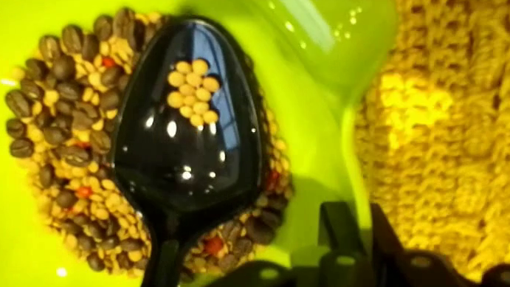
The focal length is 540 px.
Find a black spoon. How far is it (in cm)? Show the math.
Position in the image: (189, 168)
Endpoints: (113, 178), (263, 165)
Size in pixels = sqrt((263 - 113)^2 + (178 - 165)^2) = 151 px
Actual size ≈ 5.7 cm
Distance = focal length * actual size / size in pixels = 540 * 5.7 / 151 = 20.4 cm
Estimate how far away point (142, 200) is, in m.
0.206
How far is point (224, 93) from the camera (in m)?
0.193
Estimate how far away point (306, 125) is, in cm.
18.9
